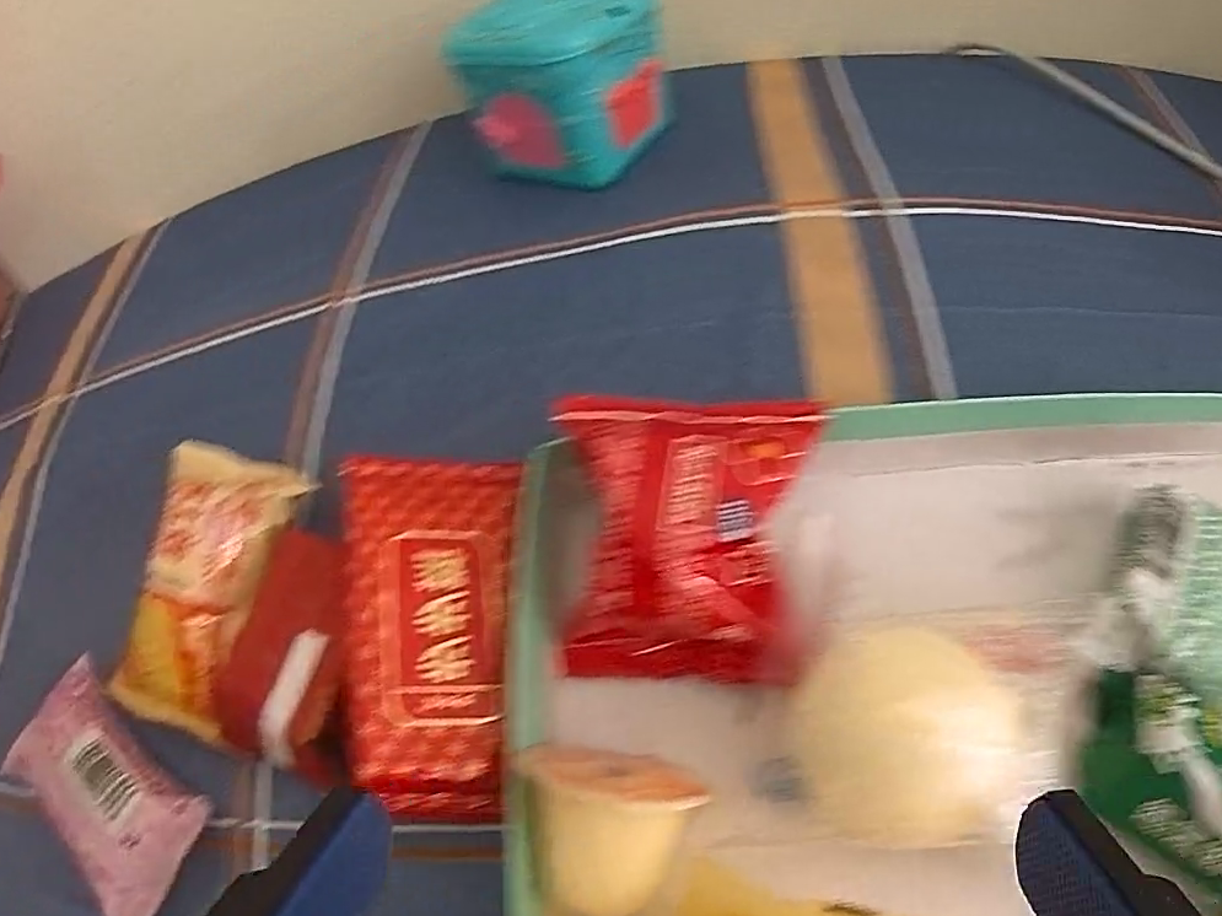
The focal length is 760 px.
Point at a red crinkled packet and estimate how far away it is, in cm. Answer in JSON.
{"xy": [687, 594], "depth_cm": 18.5}
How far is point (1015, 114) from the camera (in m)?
0.316
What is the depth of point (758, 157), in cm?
31.0
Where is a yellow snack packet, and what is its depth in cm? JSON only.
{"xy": [224, 511], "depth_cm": 21.8}
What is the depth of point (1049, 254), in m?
0.269
